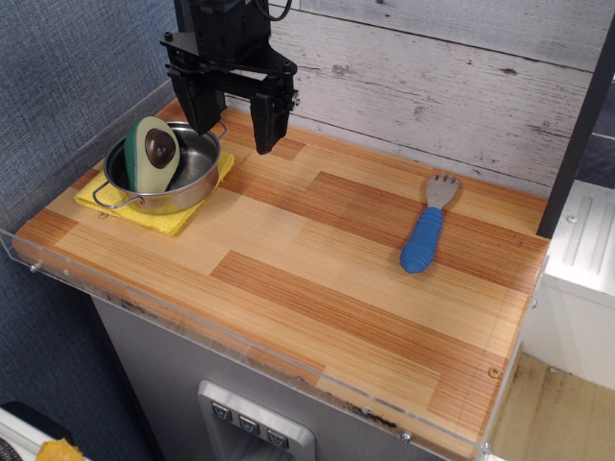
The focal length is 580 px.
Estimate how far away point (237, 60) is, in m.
0.365
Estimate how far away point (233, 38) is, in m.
0.353
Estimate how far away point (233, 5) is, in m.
0.343
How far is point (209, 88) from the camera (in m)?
0.415
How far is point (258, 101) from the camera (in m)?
0.369
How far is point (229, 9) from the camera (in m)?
0.340
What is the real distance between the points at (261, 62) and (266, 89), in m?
0.017
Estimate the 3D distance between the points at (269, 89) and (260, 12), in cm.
5.0
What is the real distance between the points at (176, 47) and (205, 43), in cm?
3.0
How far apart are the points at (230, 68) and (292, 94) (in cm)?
4.2
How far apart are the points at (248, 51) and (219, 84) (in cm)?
3.2
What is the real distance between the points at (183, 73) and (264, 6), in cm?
7.0
